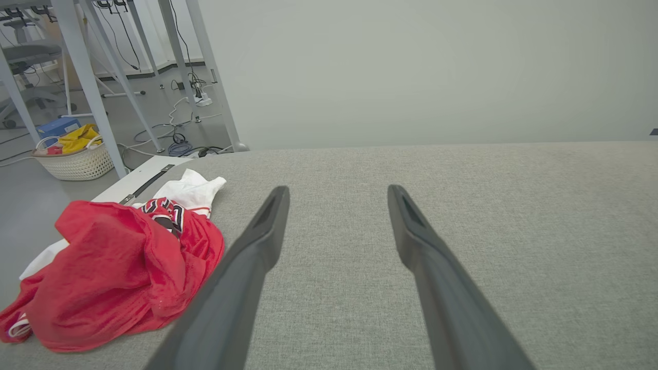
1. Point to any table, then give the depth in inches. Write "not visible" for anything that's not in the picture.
column 462, row 205, 12.2 inches
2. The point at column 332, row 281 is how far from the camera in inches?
9.6
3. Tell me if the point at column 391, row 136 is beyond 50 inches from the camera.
No
